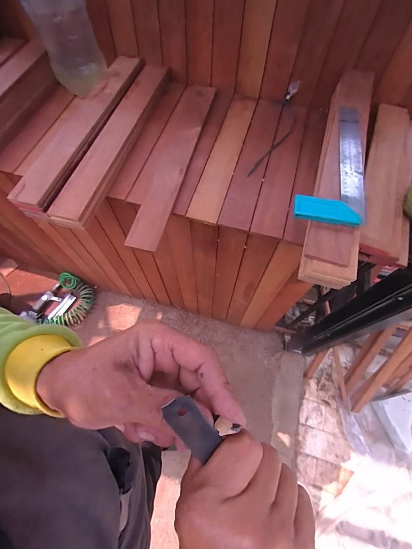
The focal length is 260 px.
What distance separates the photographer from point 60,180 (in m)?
0.533

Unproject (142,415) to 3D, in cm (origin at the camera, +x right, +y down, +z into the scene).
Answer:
(-3.6, 7.9, 14.9)

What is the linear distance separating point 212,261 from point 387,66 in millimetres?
579

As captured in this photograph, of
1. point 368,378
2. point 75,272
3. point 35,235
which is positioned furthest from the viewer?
point 75,272

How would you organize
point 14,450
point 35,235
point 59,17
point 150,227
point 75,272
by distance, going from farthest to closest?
point 75,272, point 35,235, point 59,17, point 150,227, point 14,450

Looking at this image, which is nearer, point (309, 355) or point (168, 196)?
point (168, 196)

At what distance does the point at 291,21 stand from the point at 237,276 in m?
0.592

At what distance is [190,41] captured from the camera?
2.089 feet

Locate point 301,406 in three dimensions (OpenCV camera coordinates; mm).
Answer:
(412, 571, 1148)

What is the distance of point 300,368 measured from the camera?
3.827 feet

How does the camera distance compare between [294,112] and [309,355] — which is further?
[309,355]

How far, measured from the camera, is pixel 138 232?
0.504 meters

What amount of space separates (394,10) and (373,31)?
38 millimetres

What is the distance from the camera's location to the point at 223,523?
0.443 ft

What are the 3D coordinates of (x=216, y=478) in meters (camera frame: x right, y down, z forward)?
(0.006, 0.112, 0.144)

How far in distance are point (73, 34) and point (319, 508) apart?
164.6 cm

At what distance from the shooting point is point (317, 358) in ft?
3.660

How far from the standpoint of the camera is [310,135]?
2.062ft

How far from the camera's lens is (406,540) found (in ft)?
3.158

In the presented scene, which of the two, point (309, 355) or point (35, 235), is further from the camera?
point (309, 355)

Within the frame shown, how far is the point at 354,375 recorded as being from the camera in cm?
104.5

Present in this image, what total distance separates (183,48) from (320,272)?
0.655 m

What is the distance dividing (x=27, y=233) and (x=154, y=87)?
2.266ft
